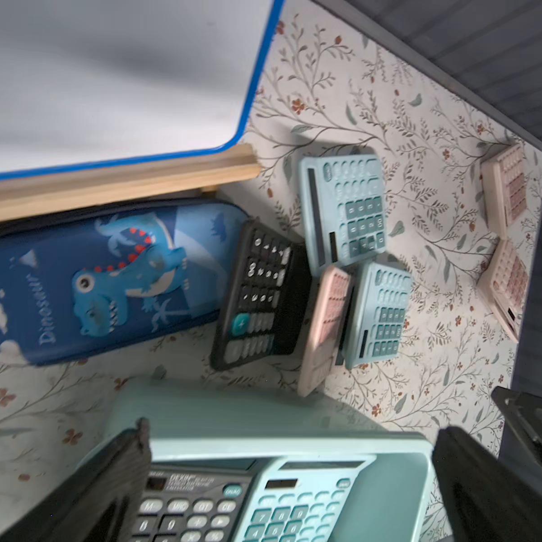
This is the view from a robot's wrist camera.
Question: Sideways and up-down adjustment to point the claw at the light blue calculator at pixel [301, 488]?
Answer: Right by 0.6 inches, down by 8.9 inches

Question: How far ahead along the tool axis is the blue dinosaur pencil case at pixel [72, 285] from the TCP?
Answer: 5.3 inches

Question: The light blue calculator at pixel [301, 488]: still ahead of the fingertips after they advance 3 inches in the direction they face? (yes/no)
Answer: Yes

Question: Would you say the blue dinosaur pencil case is left or right of the gripper?
Answer: Left

